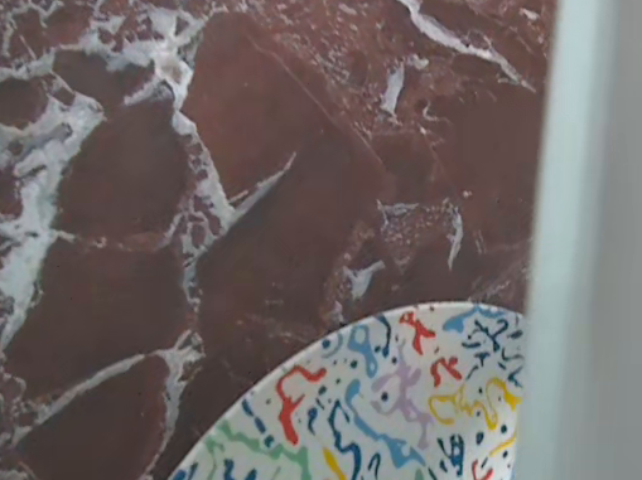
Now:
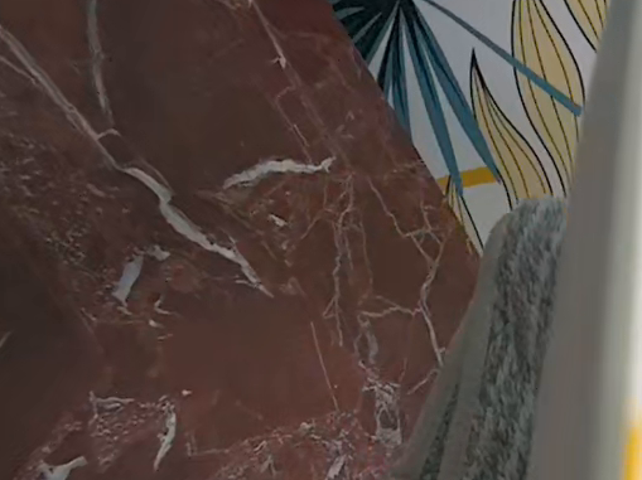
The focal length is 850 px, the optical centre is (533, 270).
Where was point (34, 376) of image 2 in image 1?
[324, 190]
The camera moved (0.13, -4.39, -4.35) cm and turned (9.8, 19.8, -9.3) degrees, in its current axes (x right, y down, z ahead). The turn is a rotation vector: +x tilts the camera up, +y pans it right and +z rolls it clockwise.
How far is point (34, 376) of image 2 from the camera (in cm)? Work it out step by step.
Match in image 1: (324, 190)
Lens distortion: small, but non-square pixels can throw off triangulation
Estimated depth ≈ 40.2 cm
